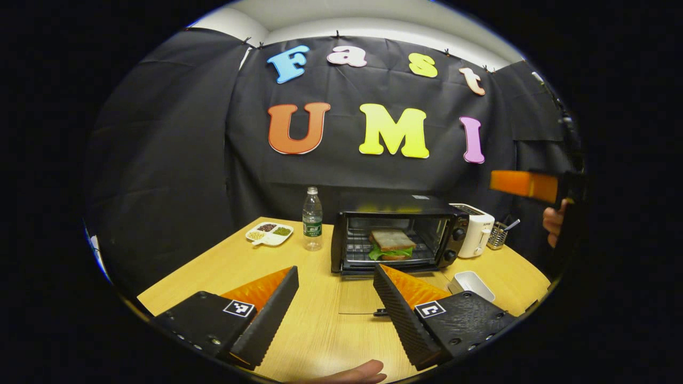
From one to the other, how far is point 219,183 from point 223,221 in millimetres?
215

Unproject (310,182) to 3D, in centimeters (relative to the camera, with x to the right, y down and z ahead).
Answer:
(-12.6, -6.6, 74.4)

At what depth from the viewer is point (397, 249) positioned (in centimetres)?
37.9

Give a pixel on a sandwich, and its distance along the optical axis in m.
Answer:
(392, 244), 0.387 m

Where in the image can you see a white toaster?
[475,230]

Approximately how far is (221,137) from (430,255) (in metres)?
0.966

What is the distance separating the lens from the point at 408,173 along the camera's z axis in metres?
0.716

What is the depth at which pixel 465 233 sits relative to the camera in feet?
1.025

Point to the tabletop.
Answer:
(315,330)

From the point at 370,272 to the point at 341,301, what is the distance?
10.8 cm

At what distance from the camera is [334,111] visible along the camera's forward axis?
0.700 meters

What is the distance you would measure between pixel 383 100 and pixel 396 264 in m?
0.788

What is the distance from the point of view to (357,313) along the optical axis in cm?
24.9

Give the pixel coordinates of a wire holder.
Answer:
(497, 235)

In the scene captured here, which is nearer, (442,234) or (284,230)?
(442,234)

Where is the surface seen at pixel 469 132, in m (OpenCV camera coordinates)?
(0.683, -0.372, 0.634)

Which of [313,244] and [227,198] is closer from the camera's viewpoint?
[313,244]

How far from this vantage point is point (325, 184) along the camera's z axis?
74.1 cm

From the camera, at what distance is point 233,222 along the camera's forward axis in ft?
2.527

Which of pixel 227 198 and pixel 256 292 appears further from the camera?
pixel 227 198

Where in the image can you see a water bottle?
(312, 218)

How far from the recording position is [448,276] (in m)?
0.325

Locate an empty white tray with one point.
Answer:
(472, 284)
